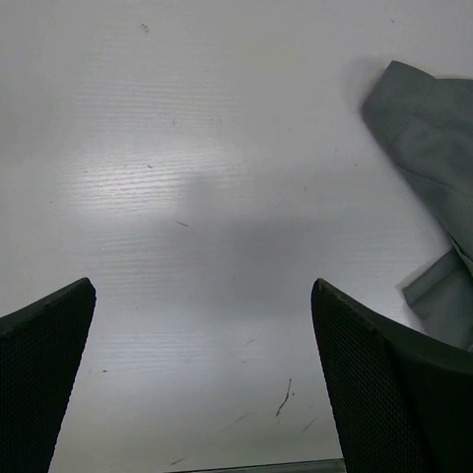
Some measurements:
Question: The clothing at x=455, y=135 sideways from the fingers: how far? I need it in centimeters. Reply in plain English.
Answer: The arm's lateral step to align the jaws with the clothing at x=455, y=135 is 20.6 cm to the right.

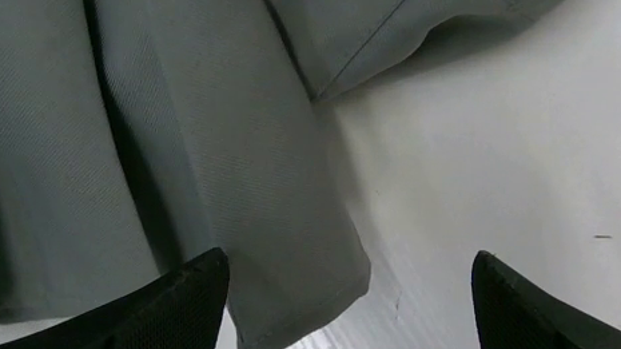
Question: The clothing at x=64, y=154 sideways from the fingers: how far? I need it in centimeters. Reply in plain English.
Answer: The arm's lateral step to align the jaws with the clothing at x=64, y=154 is 10.1 cm to the left.

